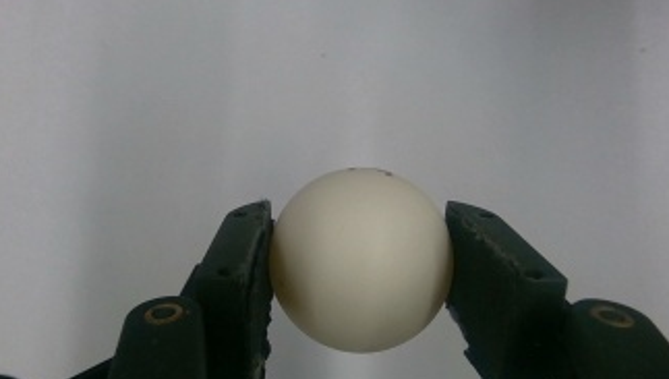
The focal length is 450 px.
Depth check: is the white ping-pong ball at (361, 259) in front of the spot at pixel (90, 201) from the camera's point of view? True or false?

true

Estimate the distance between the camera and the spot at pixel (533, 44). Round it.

approximately 0.20 m

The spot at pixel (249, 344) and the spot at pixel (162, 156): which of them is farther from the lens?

the spot at pixel (162, 156)

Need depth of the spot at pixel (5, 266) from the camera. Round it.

approximately 0.20 m

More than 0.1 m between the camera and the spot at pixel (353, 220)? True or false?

false

